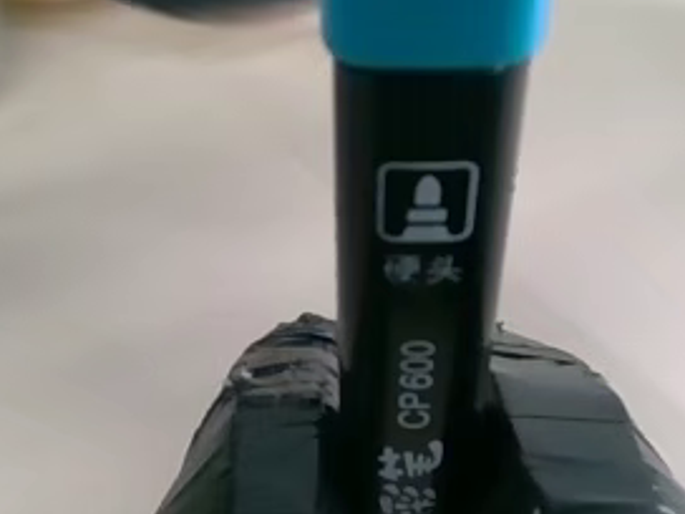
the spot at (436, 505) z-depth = 75 mm
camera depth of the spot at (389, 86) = 61 mm
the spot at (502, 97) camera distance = 62 mm
